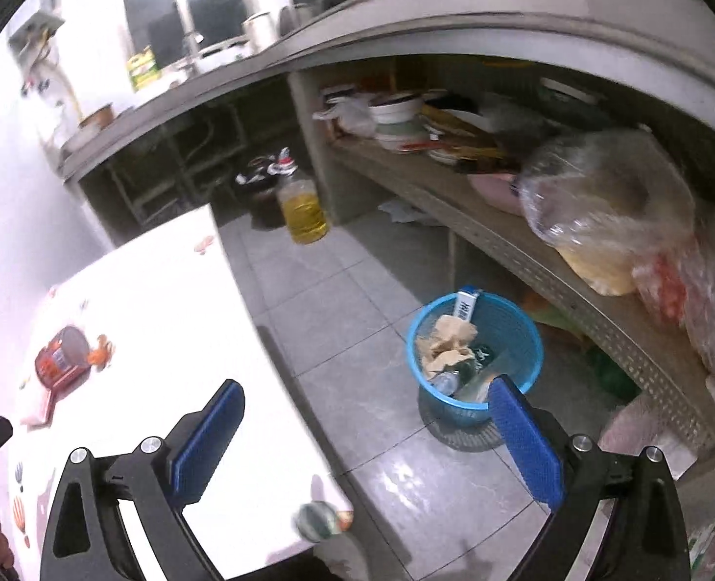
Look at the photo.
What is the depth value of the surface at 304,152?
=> Its depth is about 1140mm.
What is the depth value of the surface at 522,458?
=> Its depth is about 72mm.
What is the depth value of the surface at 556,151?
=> Its depth is about 286mm.
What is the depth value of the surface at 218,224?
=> Its depth is about 1497mm.
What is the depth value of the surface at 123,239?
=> Its depth is about 1118mm.
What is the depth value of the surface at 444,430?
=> Its depth is about 602mm.
